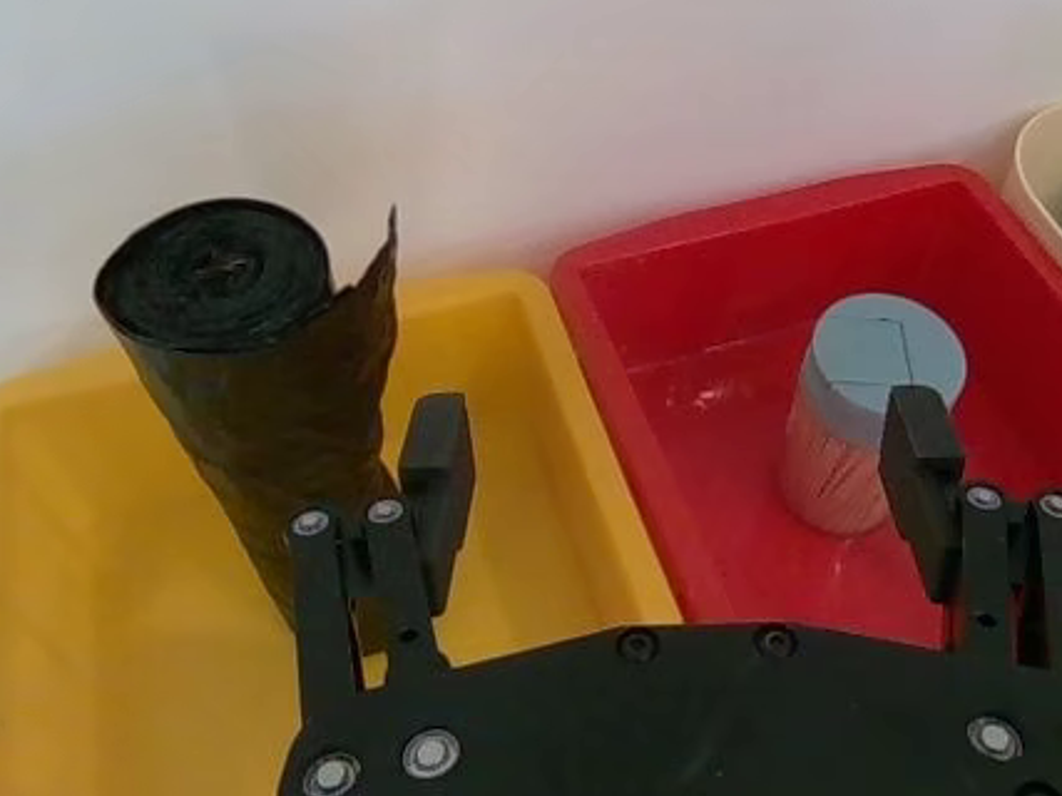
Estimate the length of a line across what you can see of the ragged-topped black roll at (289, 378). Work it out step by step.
Physical span ≈ 5.8 cm
Opposite edges: (179, 445), (397, 314)
Span in pixels = √((397 − 179)² + (445 − 314)²) = 254 px
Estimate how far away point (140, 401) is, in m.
0.32
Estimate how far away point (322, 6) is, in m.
0.27
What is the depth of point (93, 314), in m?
0.31
